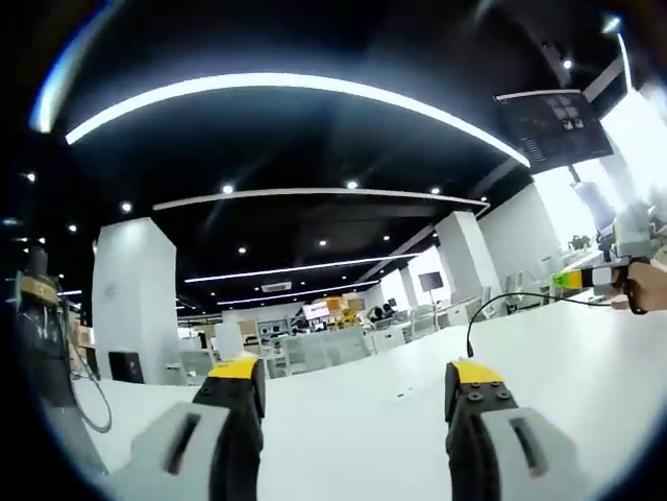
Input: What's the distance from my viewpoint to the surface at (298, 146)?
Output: 2.30 meters
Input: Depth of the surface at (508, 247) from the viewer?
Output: 4.35 meters
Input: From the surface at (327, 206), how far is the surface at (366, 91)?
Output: 2.20 meters
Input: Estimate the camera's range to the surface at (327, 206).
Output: 3.45 meters
